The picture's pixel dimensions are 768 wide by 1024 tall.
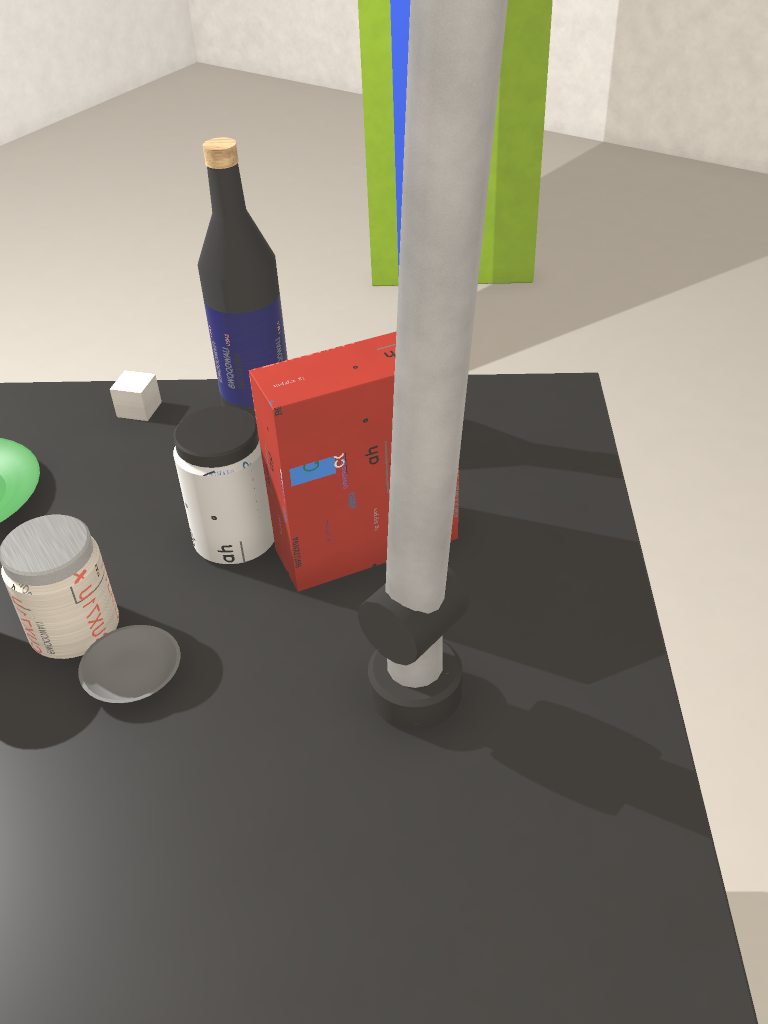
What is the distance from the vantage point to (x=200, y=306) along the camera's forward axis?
304.0 centimetres

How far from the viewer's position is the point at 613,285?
3042mm

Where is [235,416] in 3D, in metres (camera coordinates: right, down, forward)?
(-0.130, -0.084, 0.869)

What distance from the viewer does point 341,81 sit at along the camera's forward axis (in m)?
4.431

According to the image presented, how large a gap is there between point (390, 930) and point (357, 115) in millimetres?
4066

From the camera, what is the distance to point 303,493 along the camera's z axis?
0.818 metres

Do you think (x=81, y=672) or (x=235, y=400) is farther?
(x=235, y=400)

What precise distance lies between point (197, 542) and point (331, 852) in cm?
32.8

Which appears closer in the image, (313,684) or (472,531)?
(313,684)

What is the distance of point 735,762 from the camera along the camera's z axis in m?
1.753

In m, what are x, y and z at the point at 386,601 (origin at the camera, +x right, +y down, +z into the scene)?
(0.002, 0.063, 0.700)

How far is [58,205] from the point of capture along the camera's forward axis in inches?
143.23

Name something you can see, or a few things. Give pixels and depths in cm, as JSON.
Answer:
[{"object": "jar", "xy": [223, 484], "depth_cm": 84.7}, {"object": "bottle", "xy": [238, 282], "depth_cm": 94.2}]

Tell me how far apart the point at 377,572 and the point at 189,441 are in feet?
0.672

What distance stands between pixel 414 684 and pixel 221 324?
427 millimetres

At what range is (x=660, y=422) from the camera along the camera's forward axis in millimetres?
2510

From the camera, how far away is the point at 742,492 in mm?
2296

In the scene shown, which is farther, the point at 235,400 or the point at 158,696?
the point at 235,400
